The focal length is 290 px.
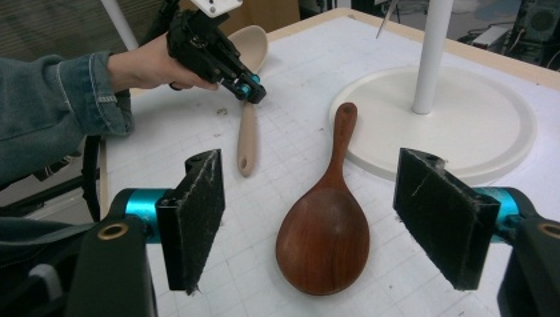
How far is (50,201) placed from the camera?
4.511ft

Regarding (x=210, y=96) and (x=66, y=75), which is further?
(x=210, y=96)

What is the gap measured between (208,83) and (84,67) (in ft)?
0.497

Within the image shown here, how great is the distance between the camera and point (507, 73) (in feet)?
1.204

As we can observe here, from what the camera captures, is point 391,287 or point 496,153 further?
point 496,153

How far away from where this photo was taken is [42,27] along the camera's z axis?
201.3 cm

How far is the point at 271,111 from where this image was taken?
0.398 meters

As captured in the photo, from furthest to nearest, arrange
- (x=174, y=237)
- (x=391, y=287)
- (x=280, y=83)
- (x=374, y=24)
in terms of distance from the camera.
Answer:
(x=374, y=24) → (x=280, y=83) → (x=391, y=287) → (x=174, y=237)

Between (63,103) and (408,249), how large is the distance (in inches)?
16.26

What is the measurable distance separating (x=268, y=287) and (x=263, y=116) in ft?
0.757

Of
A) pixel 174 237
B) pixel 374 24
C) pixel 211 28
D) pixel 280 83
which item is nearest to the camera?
pixel 174 237

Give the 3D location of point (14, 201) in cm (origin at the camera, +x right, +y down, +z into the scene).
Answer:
(-127.4, 20.8, 138.0)

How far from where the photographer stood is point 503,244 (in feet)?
0.703

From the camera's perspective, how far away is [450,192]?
0.245 feet

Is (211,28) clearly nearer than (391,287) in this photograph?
No

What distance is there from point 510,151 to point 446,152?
5.3 centimetres

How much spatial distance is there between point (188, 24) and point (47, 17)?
7.859 feet

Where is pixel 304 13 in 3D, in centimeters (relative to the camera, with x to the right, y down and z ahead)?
(19.7, -116.2, 231.7)

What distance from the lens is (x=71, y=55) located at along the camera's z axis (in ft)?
7.118

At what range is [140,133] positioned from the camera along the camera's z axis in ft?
1.378

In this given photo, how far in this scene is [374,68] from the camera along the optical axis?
43.3cm

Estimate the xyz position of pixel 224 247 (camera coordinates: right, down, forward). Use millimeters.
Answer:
(-49, 79, 257)

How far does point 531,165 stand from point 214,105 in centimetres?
38.2
